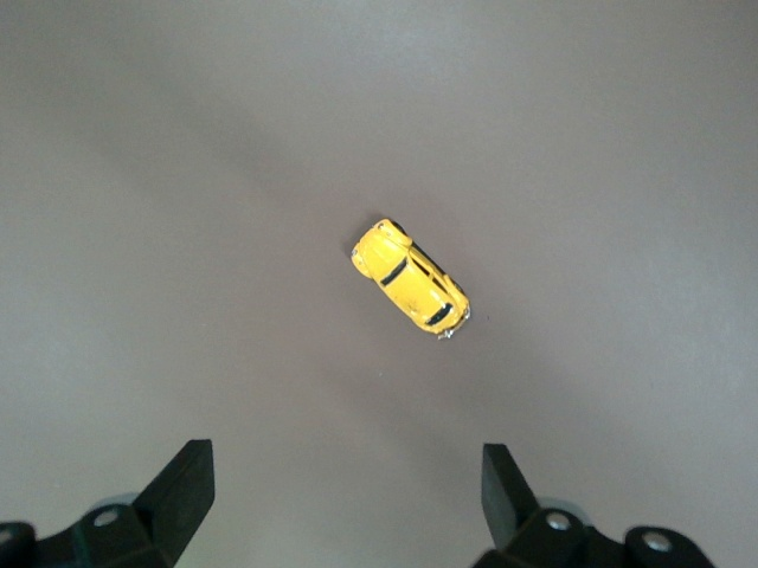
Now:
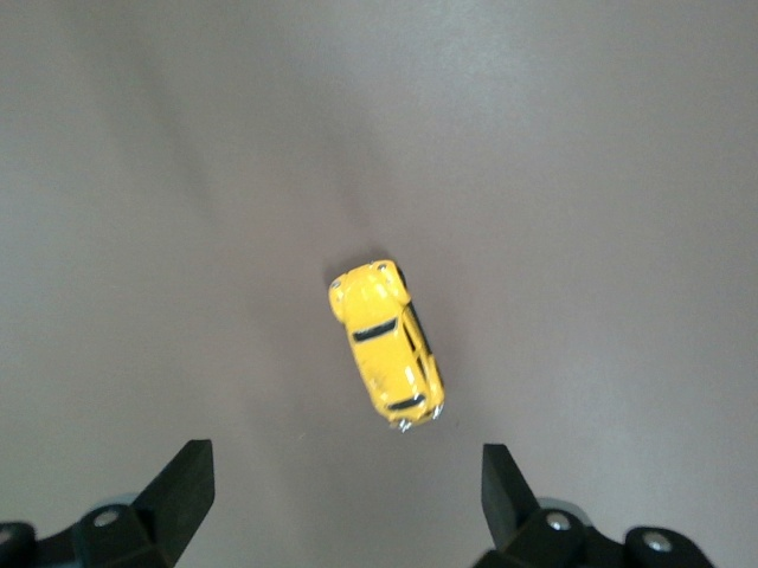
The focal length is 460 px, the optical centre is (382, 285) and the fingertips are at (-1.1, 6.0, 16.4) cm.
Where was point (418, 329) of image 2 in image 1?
[426, 259]
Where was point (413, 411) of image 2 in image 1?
[448, 318]
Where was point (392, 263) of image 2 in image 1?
[387, 220]
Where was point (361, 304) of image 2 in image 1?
[378, 259]
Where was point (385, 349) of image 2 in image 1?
[407, 282]
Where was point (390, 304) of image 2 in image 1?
[398, 250]
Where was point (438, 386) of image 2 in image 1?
[459, 293]
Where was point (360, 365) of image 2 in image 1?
[394, 300]
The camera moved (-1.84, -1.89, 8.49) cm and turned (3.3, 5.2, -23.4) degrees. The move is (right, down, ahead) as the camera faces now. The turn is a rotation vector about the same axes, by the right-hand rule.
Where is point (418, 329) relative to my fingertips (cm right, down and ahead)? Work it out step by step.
In image 1: (426, 259)
Lens distortion: small
Without the rotation = (426, 259) rotated by (-3.3, -5.2, 23.4) degrees = (387, 296)
Disparity in y = 296 - 329 = -33 px
Pixels from centre = 296 - 285 = 11 px
Depth = (focal length · move down - pixels from centre · move ahead) / disparity = (460 · (-1.89) - 11 · 8.49) / (-33) = (-869.4 - 93.39) / (-33) = -962.79 / (-33) = 29.2 cm
Right of the camera = (x - centre x) · depth / focal length = (418 - 382) · 29.2 / 460 = 2.3 cm
Down from the camera = (y - centre y) · depth / focal length = (329 - 285) · 29.2 / 460 = 2.8 cm
Offset = (right, down, depth) - fingertips = (2.3, 2.8, 29.2) - (-1.1, 6.0, 16.4) = (3.4, -3.2, 12.8) cm
Would closing now pinch that exact spot? no
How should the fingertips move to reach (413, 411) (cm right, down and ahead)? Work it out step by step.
In image 1: (448, 318)
Lens distortion: small
Without the rotation = (448, 318) rotated by (-3.3, -5.2, 23.4) degrees = (383, 359)
Disparity in y = 359 - 411 = -52 px
Pixels from centre = 359 - 285 = 74 px
Depth = (focal length · move down - pixels from centre · move ahead) / disparity = (460 · (-1.89) - 74 · 8.49) / (-52) = (-869.4 - 628.26) / (-52) = -1497.66 / (-52) = 28.8 cm
Right of the camera = (x - centre x) · depth / focal length = (413 - 382) · 28.8 / 460 = 1.9 cm
Down from the camera = (y - centre y) · depth / focal length = (411 - 285) · 28.8 / 460 = 7.9 cm
Offset = (right, down, depth) - fingertips = (1.9, 7.9, 28.8) - (-1.1, 6.0, 16.4) = (3.0, 1.9, 12.4) cm
Would closing now pinch that exact spot? no
